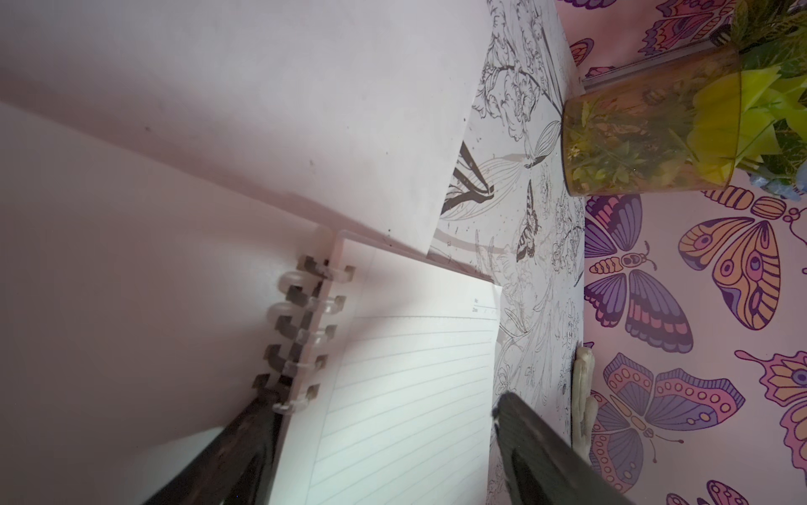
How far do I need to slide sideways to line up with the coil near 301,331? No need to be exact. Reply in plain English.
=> Around 0.03 m to the left.
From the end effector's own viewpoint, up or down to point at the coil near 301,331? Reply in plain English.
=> It's up.
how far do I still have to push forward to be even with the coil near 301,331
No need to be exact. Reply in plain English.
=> About 0.01 m, forward only.
